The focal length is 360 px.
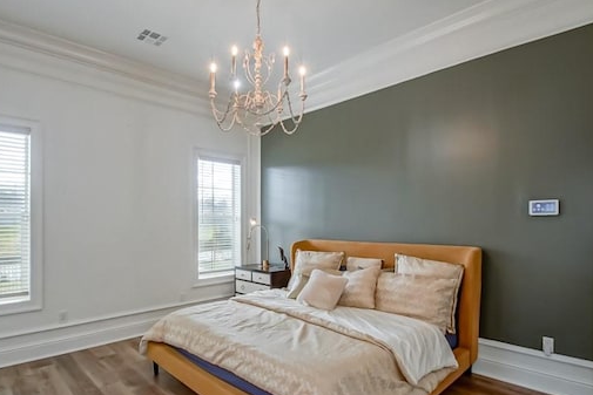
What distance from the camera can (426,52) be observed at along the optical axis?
144 inches

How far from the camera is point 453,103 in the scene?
3491 mm

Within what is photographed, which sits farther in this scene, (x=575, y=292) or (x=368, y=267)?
(x=368, y=267)

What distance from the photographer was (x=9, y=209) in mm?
3396

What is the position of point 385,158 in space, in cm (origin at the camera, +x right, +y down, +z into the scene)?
(97, -42, 399)

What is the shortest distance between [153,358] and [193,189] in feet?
7.75

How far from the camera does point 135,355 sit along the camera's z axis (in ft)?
11.6

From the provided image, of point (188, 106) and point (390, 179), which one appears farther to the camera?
point (188, 106)

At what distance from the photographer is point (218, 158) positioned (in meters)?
5.17

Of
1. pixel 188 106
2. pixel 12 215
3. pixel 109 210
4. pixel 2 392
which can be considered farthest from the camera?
pixel 188 106

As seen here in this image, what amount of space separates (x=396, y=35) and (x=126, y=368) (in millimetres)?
4123

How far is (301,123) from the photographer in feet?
16.3

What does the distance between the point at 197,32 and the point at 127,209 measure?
2.14 metres

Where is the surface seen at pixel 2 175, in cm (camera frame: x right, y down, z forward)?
(-284, -21, 337)

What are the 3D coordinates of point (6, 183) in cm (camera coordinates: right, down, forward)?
(-282, -13, 339)

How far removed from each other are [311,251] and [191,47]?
104 inches

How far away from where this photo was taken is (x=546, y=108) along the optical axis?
297 cm

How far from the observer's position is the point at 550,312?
9.43 ft

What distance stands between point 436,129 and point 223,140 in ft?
9.50

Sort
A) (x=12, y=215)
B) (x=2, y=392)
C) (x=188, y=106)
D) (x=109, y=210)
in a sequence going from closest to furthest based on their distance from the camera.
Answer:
(x=2, y=392), (x=12, y=215), (x=109, y=210), (x=188, y=106)

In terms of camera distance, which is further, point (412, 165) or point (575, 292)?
point (412, 165)

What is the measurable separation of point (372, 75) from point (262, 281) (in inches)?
110

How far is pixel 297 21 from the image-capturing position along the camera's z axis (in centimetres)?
335
